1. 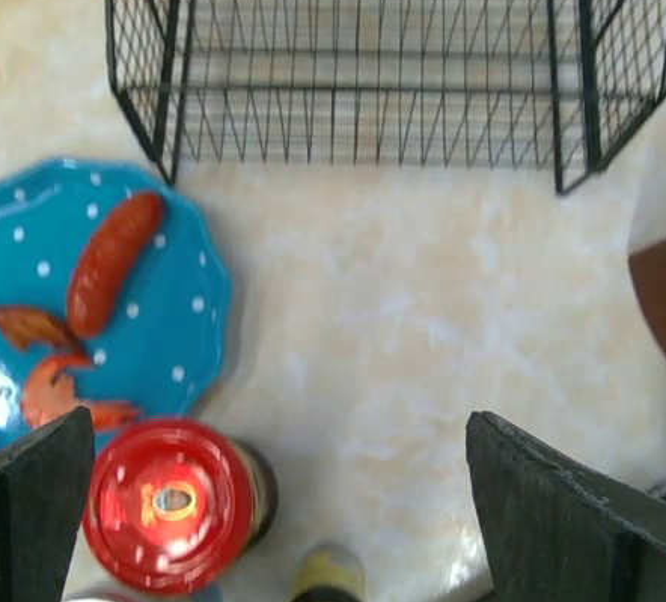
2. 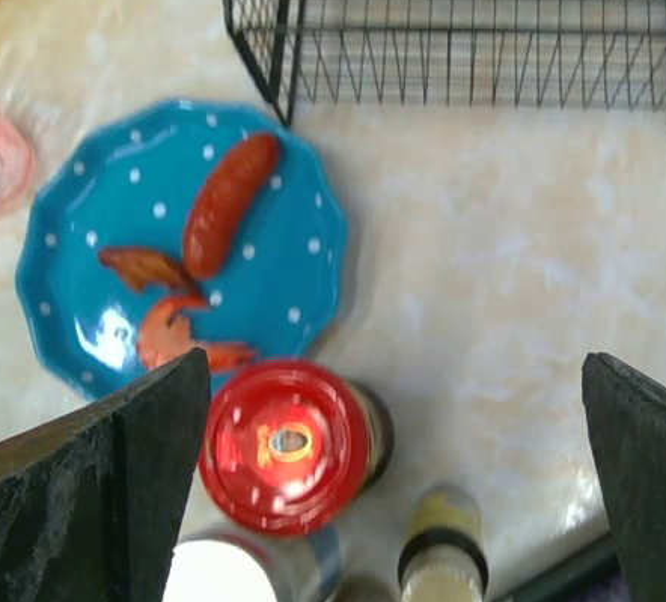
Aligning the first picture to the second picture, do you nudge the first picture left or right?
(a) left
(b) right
b
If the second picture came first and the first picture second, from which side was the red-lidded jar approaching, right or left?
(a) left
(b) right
b
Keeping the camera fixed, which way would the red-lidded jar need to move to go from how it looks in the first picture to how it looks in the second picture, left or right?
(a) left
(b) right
b
